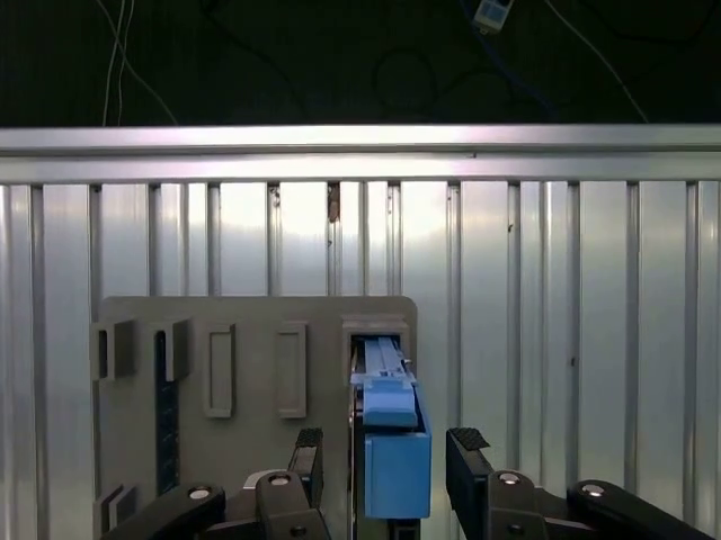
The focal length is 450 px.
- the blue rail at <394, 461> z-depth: 138 mm
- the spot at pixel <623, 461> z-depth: 298 mm
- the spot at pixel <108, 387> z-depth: 292 mm
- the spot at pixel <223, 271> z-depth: 298 mm
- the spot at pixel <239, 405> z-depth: 289 mm
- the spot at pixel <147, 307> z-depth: 290 mm
